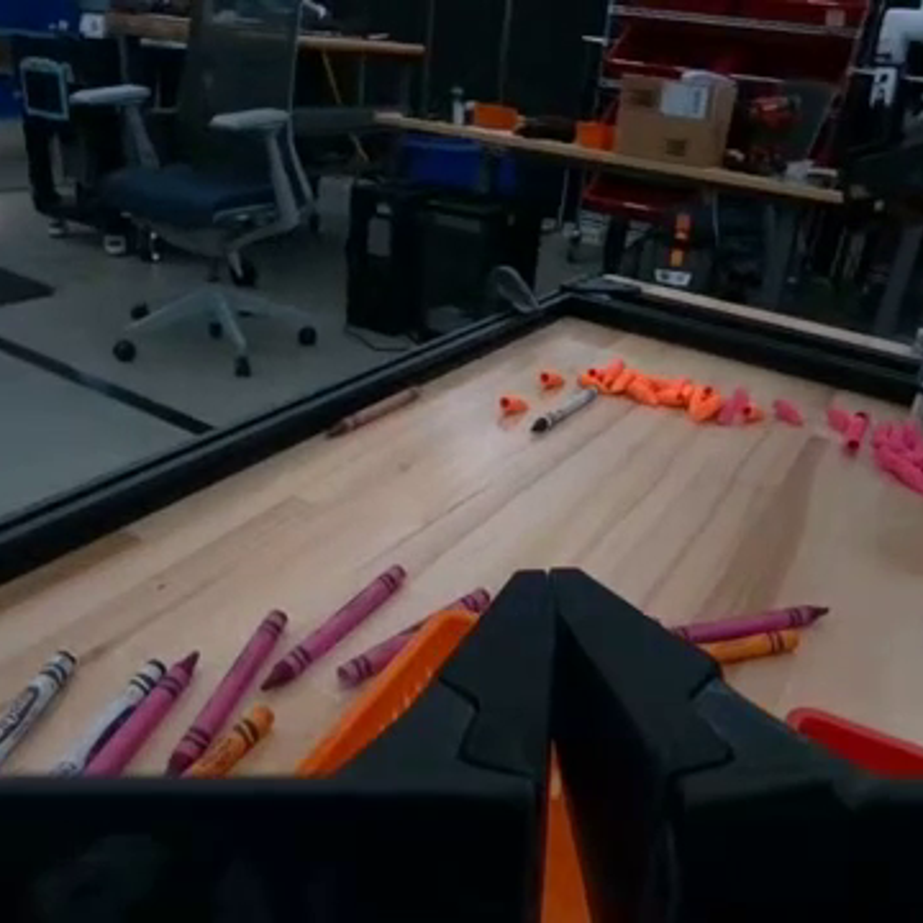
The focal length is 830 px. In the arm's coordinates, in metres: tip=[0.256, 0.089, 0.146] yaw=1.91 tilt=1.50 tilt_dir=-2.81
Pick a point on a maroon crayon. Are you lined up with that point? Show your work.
Maroon crayon: at (367, 601)
Spot straight below the gripper: below the image
Offset right in the image: about -0.044 m
Offset up in the image: about 0.210 m
Image right, in the arm's axes = (cos(yaw), sin(yaw)) = (cos(1.91), sin(1.91)) = (-0.333, 0.943)
Image up, in the arm's axes = (-sin(yaw), cos(yaw)) = (-0.943, -0.333)
Move = offset right * image right + offset up * image up = -0.044 * (-0.333, 0.943) + 0.210 * (-0.943, -0.333) = (-0.183, -0.111) m
Goal = tip + move = (0.256, 0.089) + (-0.183, -0.111) = (0.073, -0.022) m
Length of the move = sqrt((-0.183)^2 + (-0.111)^2) = 0.214 m
Lined up (within 0.02 m)? 0.214 >= 0.02, so no
